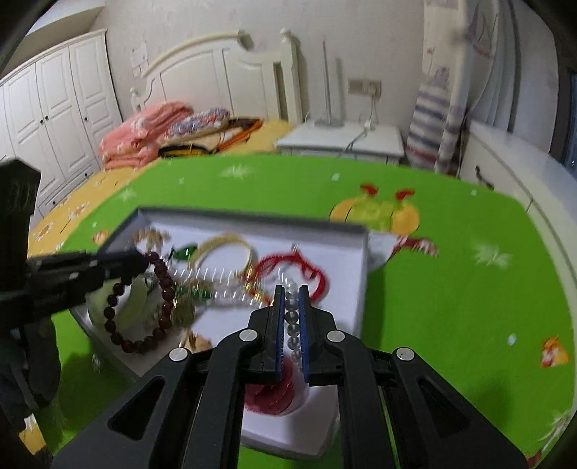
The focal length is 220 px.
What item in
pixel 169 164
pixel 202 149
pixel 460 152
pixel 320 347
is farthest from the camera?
pixel 202 149

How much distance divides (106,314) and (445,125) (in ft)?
2.749

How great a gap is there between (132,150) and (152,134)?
6.07 inches

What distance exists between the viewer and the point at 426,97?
1.969 feet

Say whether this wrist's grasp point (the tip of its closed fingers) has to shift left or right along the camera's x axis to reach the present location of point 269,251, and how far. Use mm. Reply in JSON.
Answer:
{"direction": "left", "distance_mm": 20}

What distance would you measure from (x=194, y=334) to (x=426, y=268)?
202 millimetres

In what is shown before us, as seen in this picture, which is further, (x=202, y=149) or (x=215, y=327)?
(x=202, y=149)

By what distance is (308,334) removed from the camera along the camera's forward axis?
77 millimetres

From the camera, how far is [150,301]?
0.173 m

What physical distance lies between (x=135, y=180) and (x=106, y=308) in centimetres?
40.9

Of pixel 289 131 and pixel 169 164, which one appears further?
pixel 289 131

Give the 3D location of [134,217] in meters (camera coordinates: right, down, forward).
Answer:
(-0.214, -0.029, 0.251)

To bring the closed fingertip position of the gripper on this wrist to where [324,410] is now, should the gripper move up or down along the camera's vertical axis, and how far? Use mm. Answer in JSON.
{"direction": "down", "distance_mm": 67}

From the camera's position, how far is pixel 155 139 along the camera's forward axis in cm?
108.5

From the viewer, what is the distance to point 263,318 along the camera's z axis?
0.289 feet

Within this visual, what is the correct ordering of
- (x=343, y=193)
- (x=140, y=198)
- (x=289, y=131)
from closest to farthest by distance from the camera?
(x=343, y=193)
(x=140, y=198)
(x=289, y=131)

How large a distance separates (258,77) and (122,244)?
121.3 centimetres

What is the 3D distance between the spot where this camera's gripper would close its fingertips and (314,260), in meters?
0.067

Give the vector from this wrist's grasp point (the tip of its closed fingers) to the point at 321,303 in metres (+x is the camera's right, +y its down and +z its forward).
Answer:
(0.022, 0.012, 0.032)

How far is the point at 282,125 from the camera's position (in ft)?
3.558

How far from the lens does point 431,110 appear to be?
0.604 m

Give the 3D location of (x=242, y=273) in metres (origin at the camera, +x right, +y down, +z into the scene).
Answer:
(-0.040, 0.029, 0.183)

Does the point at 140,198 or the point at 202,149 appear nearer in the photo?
the point at 140,198

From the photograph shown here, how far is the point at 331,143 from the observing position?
0.811 meters

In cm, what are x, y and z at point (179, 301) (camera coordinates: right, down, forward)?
(-8.9, 5.1, 15.9)

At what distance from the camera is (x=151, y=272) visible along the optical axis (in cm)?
18.0

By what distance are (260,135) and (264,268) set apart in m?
0.997
